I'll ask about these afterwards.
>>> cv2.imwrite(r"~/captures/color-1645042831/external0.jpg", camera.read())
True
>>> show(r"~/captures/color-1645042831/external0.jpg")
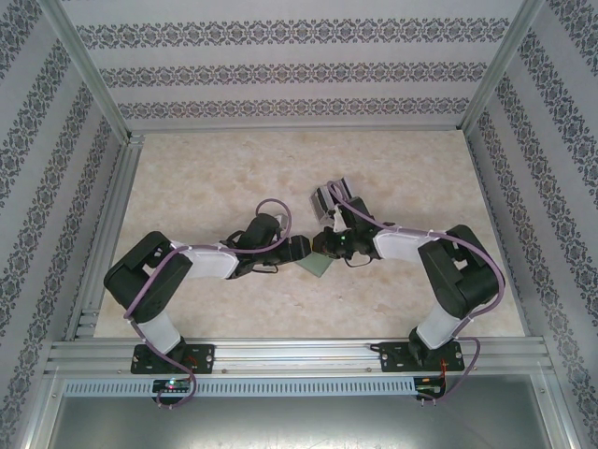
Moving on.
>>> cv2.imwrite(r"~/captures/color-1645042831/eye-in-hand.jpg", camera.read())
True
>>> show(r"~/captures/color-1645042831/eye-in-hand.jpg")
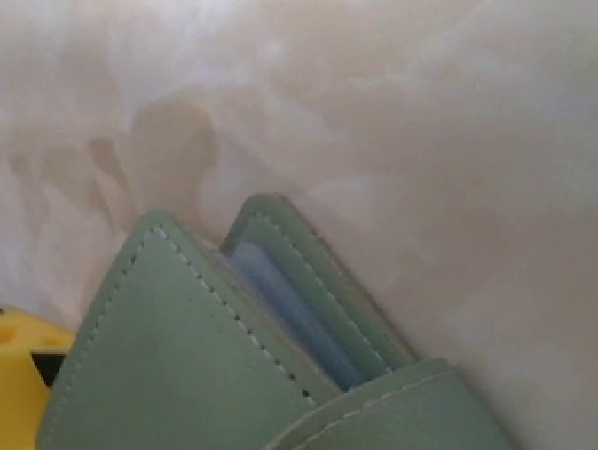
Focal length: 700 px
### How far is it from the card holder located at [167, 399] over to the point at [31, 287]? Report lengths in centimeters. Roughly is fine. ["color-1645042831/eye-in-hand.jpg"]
8 centimetres.

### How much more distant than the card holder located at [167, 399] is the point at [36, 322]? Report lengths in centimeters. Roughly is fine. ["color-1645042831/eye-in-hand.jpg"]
5 centimetres.

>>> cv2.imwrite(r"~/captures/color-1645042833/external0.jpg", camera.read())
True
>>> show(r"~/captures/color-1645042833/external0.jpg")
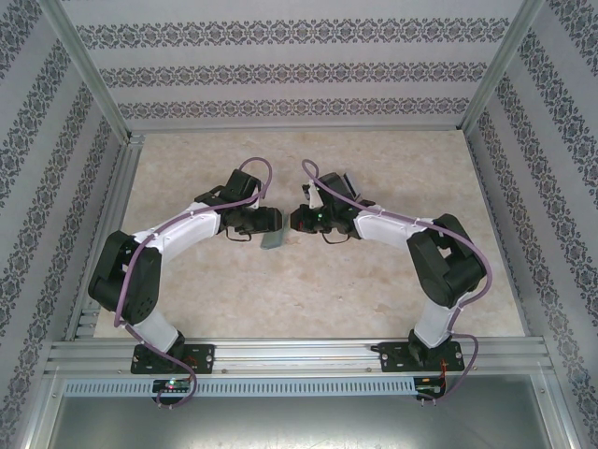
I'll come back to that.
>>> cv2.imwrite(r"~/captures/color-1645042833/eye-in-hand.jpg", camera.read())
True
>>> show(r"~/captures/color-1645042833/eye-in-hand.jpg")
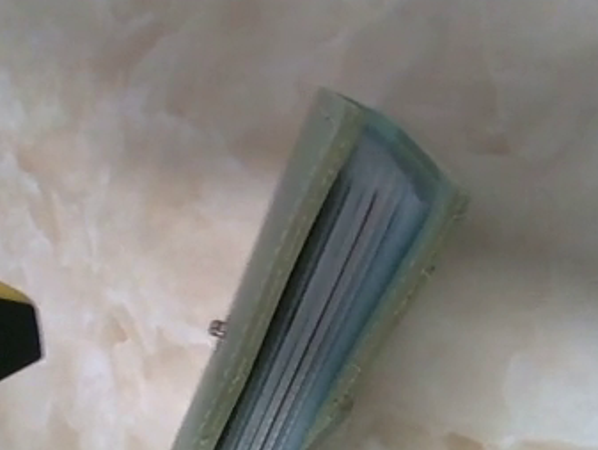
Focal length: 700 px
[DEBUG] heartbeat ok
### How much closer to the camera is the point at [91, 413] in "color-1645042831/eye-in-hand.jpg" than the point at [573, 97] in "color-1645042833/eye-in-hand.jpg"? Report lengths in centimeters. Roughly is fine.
3 centimetres.

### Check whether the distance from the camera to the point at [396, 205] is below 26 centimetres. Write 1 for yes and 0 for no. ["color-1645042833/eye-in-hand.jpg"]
1

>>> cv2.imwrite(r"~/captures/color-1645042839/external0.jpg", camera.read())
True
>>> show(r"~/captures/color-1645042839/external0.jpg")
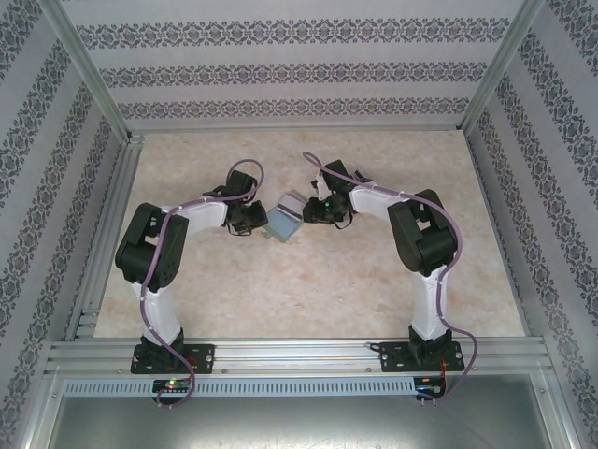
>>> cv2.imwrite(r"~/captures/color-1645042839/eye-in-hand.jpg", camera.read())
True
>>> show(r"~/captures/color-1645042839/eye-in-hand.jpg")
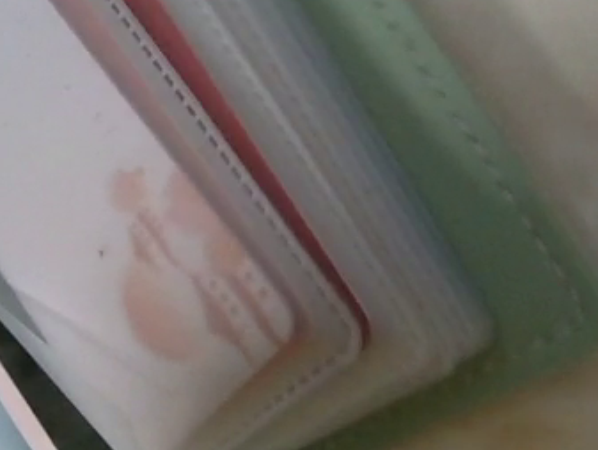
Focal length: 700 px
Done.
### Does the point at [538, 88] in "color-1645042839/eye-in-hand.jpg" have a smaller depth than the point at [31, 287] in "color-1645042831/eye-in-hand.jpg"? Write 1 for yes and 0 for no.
1

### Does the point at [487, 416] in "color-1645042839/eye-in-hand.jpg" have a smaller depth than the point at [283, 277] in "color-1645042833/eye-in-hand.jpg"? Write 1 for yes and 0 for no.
1

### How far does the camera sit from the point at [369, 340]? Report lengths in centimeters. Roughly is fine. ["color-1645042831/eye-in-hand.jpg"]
10 centimetres.

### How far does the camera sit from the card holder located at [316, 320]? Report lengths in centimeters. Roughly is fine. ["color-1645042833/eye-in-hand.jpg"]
15 centimetres.

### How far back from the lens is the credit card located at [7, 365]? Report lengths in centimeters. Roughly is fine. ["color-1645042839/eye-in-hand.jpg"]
10 centimetres.

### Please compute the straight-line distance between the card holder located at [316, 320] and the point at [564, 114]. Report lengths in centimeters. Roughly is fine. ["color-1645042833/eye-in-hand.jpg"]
7 centimetres.

